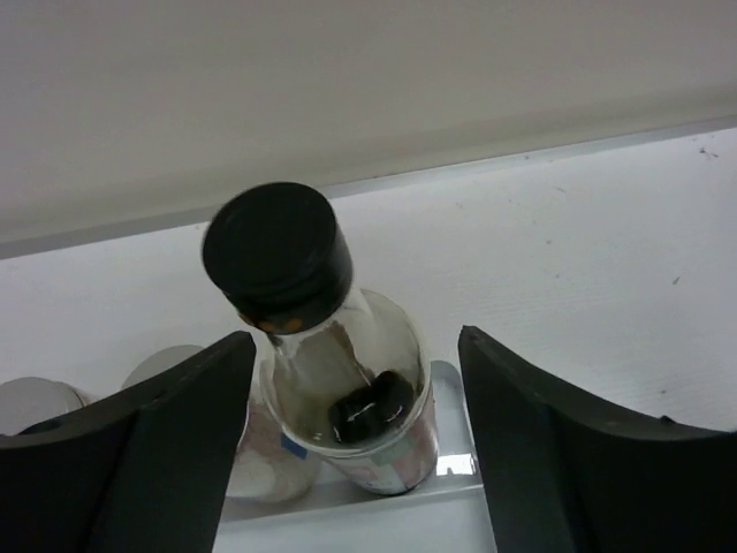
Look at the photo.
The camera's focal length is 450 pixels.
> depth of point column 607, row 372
It's about 31.6 centimeters away.
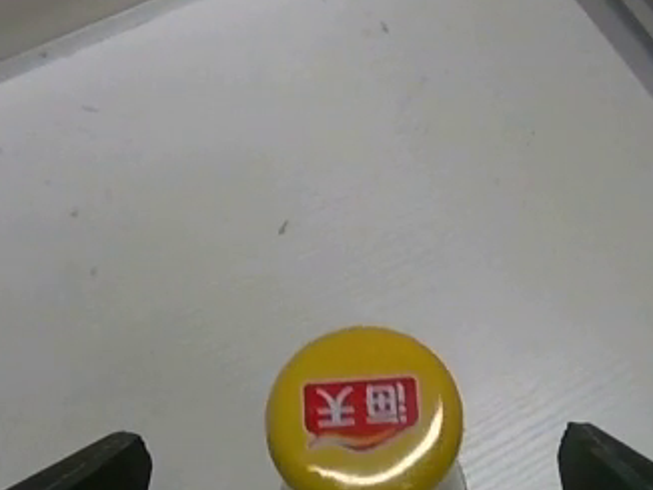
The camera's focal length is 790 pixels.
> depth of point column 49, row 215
It's about 37.1 centimeters away.
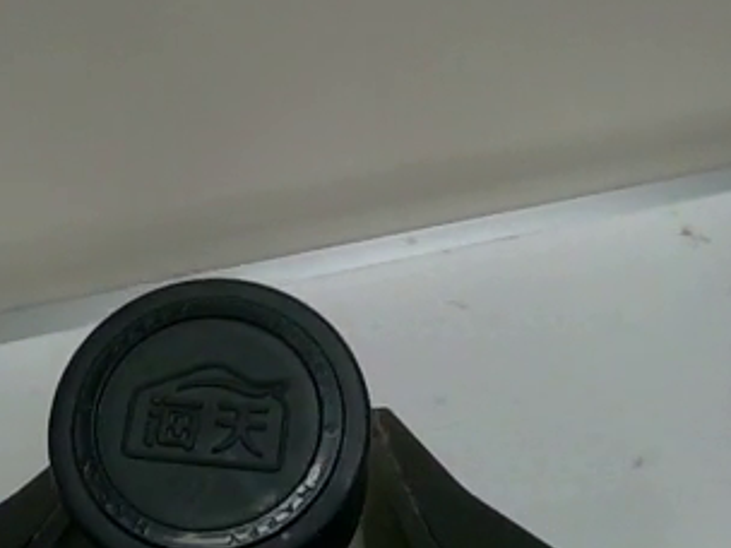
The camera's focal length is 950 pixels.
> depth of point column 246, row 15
It's about 39.5 centimeters away.
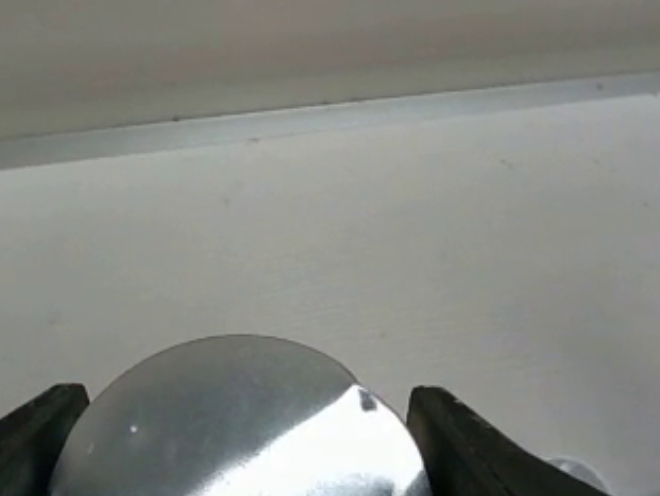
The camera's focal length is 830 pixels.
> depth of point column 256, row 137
It's about 39.8 centimeters away.
